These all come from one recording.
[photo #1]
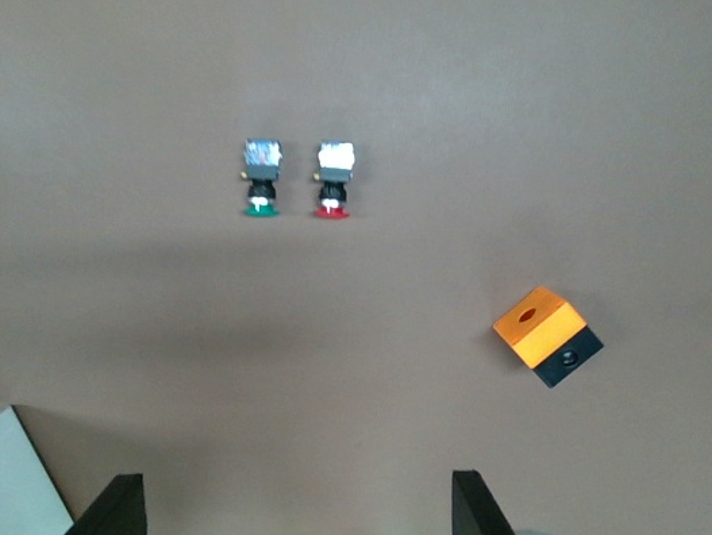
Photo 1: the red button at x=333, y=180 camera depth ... 552 mm
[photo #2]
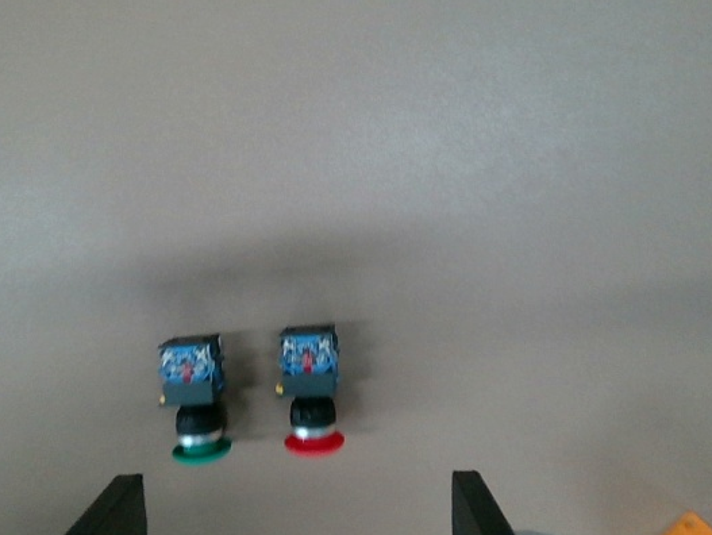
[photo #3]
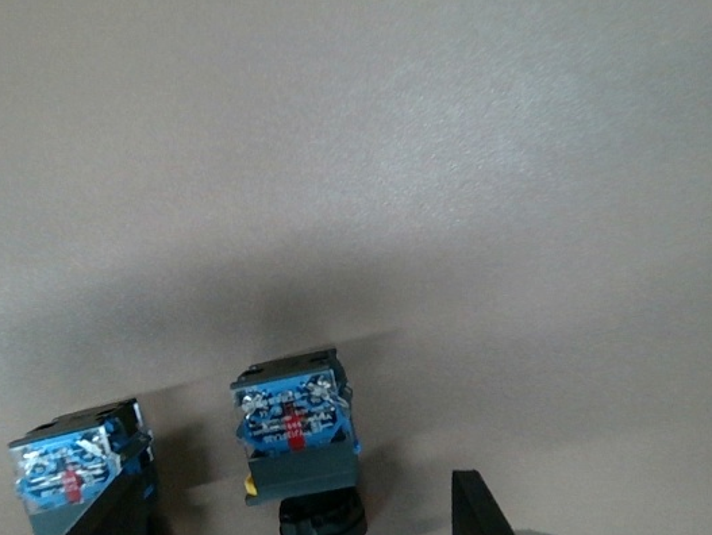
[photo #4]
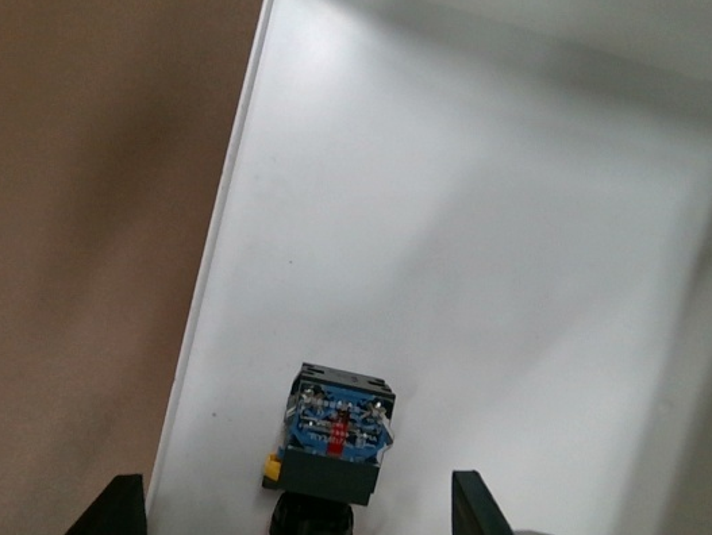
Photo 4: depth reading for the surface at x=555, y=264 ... 208 mm
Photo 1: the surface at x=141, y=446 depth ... 632 mm
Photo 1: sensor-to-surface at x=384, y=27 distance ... 547 mm
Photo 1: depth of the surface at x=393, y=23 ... 546 mm
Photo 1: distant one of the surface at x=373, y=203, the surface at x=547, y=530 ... the surface at x=547, y=530
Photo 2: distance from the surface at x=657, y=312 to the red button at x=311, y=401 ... 223 mm
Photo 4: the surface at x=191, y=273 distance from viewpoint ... 214 mm
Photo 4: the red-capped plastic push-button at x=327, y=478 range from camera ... 175 mm
